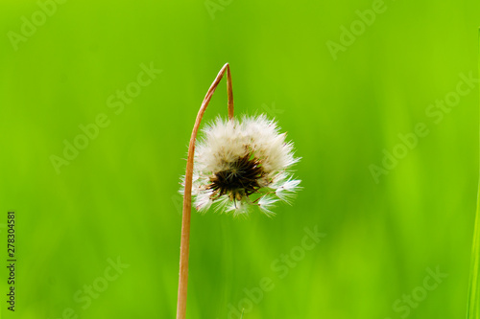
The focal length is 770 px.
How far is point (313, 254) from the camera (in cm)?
32.6
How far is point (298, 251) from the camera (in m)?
0.32
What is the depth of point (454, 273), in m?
0.33
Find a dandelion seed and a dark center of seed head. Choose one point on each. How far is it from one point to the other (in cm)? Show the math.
Dandelion seed: pixel (243, 167), depth: about 24.6 cm
Dark center of seed head: pixel (237, 178), depth: about 24.6 cm
Difference in the image plane: about 0.4 cm
Depth difference = 24.6 - 24.6 = 0.0 cm
Total distance = sqrt(difference in the image plane^2 + depth difference^2) = sqrt(0.4^2 + 0.0^2) = 0.4 cm
